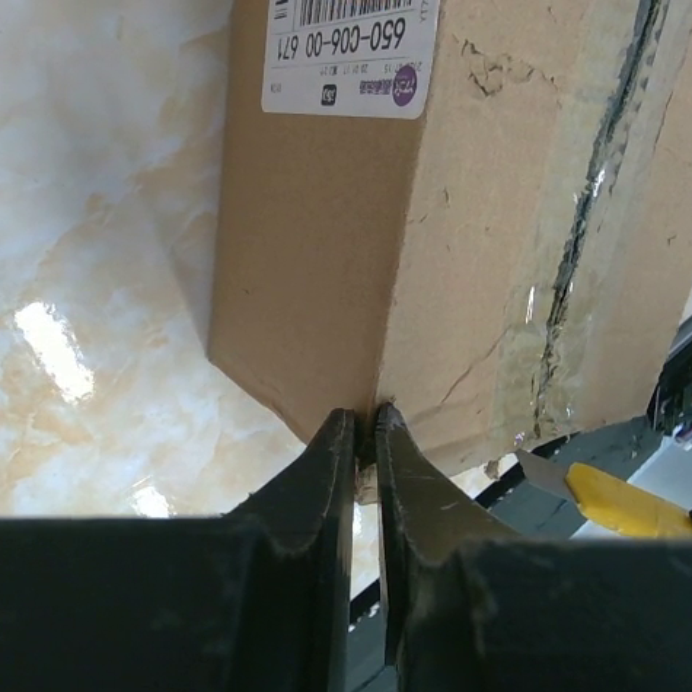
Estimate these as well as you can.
Query: Give the horizontal offset in the image from the fingertips to the yellow utility knife at (622,509). Tell me briefly.
Result: About 3.2in right, I think.
